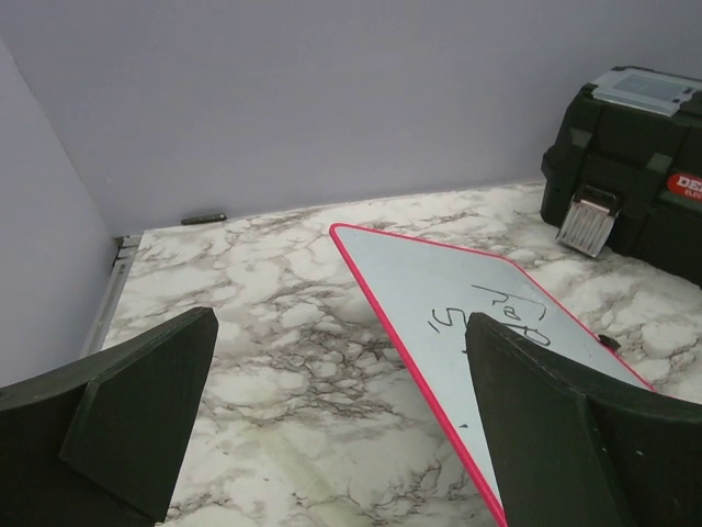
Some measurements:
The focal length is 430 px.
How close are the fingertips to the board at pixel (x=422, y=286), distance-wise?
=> 29.8cm
